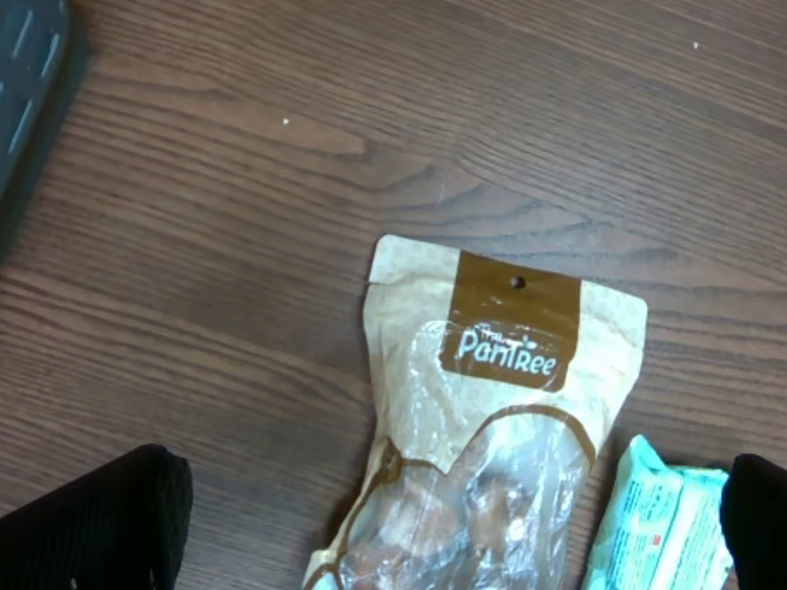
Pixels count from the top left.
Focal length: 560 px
If the picture stays fixed, which way must the frame move to put the teal packet @ (661, 549) in the centre, left or right? -> right
Sweeping right in the camera image, does the gripper travel toward or away from the teal packet @ (661, 549)? -> toward
